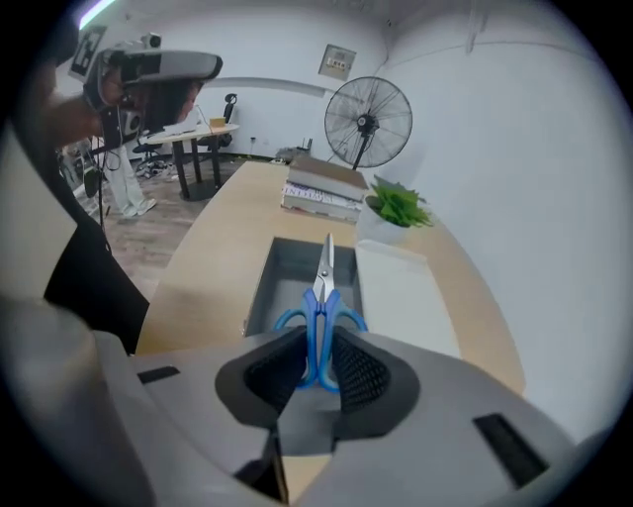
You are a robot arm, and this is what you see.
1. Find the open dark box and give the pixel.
(288, 273)
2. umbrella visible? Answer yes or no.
No
